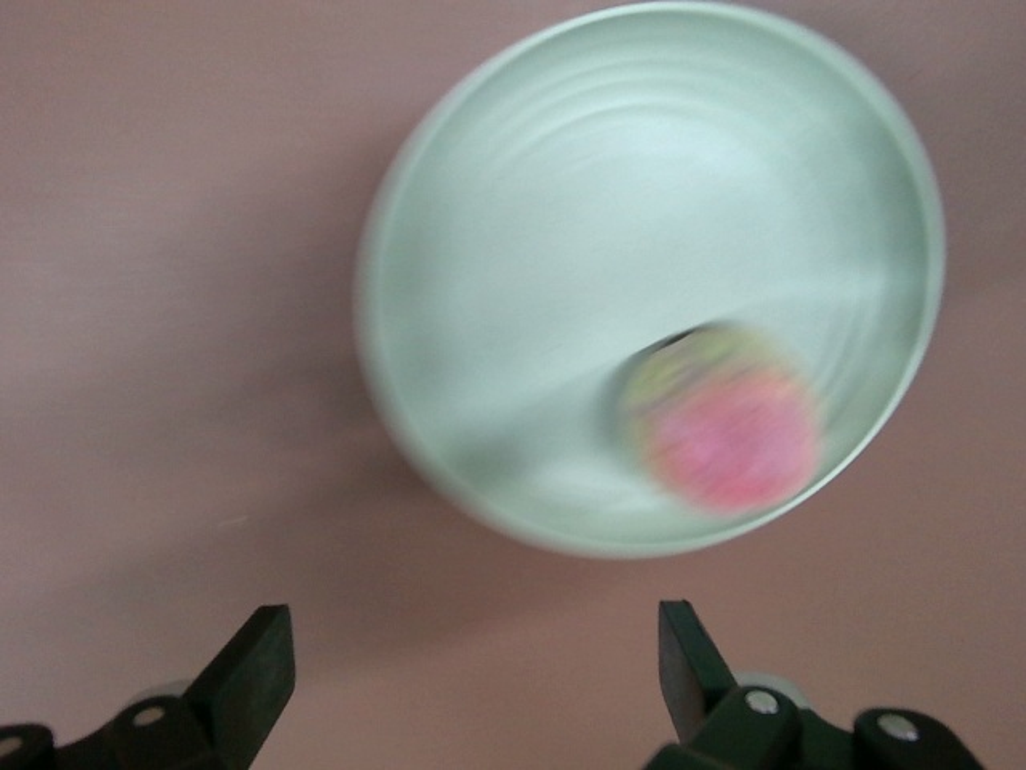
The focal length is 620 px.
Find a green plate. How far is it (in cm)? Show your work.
Position in the image: (528, 207)
Edges: (470, 75), (828, 478)
Apparent size = sqrt((828 - 470)**2 + (478 - 75)**2) = 539 px
Physical size ~ 21.8 cm
Distance from the camera = focal length * physical size / apparent size = 620 * 21.8 / 539 = 25.1 cm
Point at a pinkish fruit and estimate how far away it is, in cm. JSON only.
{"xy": [730, 427], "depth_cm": 23.1}
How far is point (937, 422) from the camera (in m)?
0.283
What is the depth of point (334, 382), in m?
0.284
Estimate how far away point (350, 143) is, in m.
0.241
